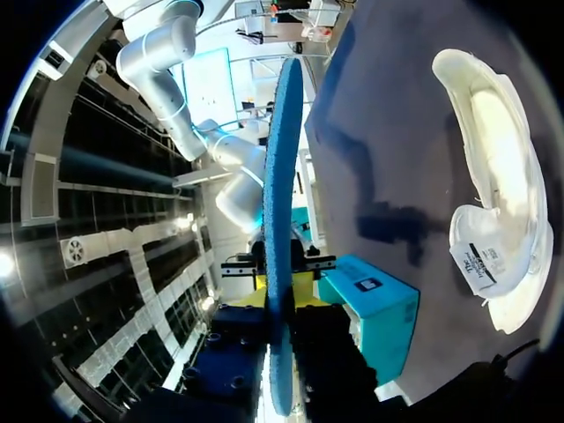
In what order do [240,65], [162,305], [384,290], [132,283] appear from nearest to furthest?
[384,290] < [240,65] < [132,283] < [162,305]

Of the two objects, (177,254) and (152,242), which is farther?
(177,254)

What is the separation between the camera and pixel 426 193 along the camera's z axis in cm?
24.6

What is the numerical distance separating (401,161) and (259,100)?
12.718 feet

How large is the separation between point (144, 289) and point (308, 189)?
511.3 cm

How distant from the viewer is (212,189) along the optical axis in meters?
7.307

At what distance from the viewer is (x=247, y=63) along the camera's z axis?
237.2cm

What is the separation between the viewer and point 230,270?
206mm

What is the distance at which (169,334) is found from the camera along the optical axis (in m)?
4.057

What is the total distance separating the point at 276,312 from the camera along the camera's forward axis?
0.280 ft

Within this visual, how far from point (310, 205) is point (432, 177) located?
3.890ft

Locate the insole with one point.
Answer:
(282,221)

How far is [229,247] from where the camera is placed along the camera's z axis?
7.898m

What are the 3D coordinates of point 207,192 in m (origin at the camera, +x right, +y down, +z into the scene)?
(-3.036, -0.971, 7.313)

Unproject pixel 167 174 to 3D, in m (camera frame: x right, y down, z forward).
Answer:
(-4.052, -1.506, 5.720)

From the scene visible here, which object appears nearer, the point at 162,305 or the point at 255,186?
the point at 255,186

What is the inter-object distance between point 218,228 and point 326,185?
295.12 inches

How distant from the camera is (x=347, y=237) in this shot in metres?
0.642
